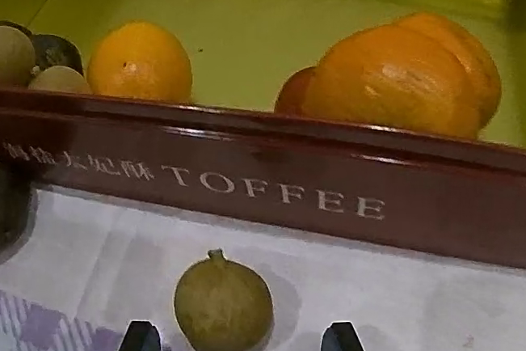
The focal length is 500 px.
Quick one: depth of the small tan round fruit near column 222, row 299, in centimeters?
11.7cm
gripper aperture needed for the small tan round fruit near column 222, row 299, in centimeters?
2.4cm
